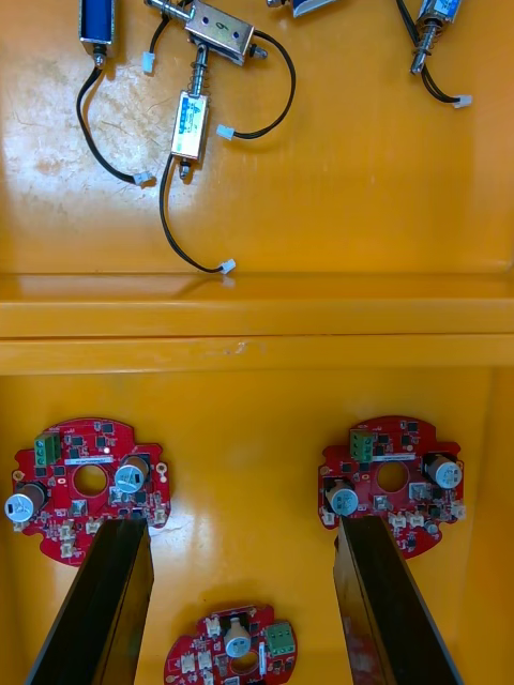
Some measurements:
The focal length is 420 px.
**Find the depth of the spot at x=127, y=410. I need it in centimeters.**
roughly 24.6 centimeters

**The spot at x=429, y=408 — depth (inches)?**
roughly 10.1 inches

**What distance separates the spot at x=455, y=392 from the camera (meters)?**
roughly 0.255 meters

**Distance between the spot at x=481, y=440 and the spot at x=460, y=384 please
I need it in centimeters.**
roughly 4.1 centimeters

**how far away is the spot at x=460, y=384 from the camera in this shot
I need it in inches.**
roughly 10.0 inches

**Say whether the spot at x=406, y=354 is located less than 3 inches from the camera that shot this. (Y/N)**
N

